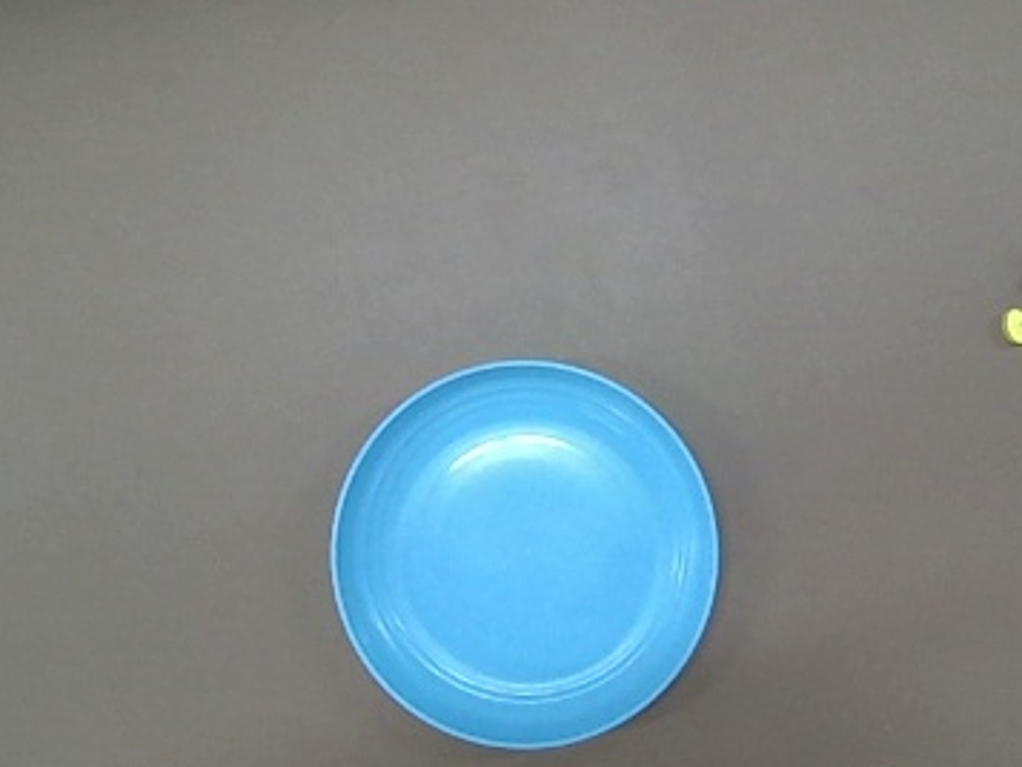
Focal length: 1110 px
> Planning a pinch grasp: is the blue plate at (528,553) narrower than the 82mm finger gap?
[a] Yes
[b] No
[b] No
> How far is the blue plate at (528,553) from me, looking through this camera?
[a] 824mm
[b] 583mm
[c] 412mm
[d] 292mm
[b] 583mm
